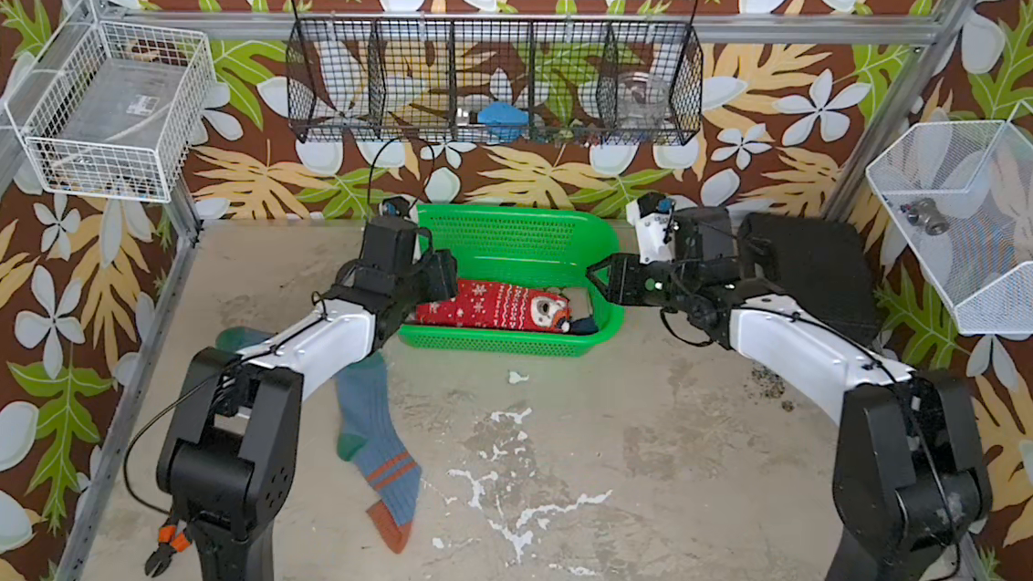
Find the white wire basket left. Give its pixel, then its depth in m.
(109, 111), 0.862 m
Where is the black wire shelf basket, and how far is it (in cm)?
(377, 67), 98.8 cm
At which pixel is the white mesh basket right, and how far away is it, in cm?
(1013, 231), 83.1 cm
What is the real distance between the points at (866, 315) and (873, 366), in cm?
55.3
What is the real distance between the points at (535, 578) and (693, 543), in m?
0.212
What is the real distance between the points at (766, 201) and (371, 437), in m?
0.831
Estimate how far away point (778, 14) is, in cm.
95.3
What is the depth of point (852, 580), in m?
0.582
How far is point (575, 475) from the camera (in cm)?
92.0
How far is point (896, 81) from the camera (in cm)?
103.4
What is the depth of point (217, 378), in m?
0.538
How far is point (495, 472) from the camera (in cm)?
92.8
